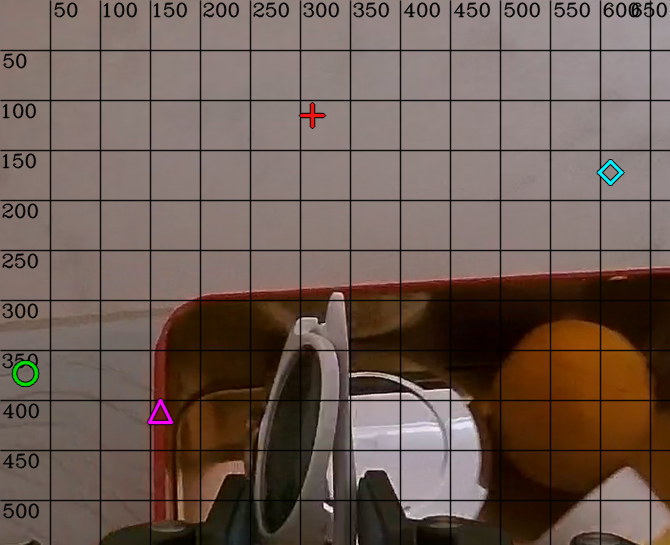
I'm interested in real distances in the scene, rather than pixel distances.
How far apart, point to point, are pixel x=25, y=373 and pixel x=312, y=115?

19.2 cm

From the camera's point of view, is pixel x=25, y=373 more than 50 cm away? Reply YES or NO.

NO

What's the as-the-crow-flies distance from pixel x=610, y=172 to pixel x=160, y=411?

27.1 cm

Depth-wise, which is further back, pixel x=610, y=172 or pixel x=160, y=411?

Pixel x=610, y=172

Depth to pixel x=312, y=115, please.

35.9 cm

